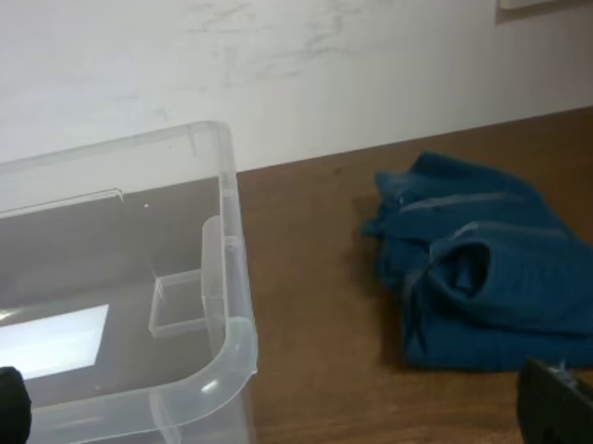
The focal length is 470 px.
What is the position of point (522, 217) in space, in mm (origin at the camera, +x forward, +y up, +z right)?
(351, 3, 159)

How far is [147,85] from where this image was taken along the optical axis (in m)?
0.563

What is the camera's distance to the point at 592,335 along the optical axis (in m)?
0.285

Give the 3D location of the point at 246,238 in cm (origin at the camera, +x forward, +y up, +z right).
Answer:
(47.9, -1.6, -5.1)

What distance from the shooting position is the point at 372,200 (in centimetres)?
51.4

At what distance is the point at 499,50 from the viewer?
1.983 feet

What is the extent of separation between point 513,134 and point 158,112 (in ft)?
1.462

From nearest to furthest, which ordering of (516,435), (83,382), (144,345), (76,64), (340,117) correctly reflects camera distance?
(516,435), (83,382), (144,345), (76,64), (340,117)

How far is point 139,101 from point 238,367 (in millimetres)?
480

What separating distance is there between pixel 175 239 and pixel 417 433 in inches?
9.84

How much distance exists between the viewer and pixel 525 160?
1.792 ft

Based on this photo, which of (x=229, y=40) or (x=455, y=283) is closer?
(x=455, y=283)

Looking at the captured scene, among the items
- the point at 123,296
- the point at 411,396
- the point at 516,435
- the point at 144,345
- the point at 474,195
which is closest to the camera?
the point at 516,435

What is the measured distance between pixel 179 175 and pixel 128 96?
0.753 ft

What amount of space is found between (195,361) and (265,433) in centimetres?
8.0

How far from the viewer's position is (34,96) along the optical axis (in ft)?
1.788

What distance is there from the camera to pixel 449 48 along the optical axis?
0.595 metres

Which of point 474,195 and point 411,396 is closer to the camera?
point 411,396

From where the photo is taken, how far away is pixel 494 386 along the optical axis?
296 millimetres

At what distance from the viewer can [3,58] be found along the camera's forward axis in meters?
0.518

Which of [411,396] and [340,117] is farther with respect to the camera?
[340,117]

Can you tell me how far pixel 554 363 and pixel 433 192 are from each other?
155 mm

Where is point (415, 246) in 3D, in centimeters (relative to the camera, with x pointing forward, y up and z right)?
(33.6, -1.7, 8.1)
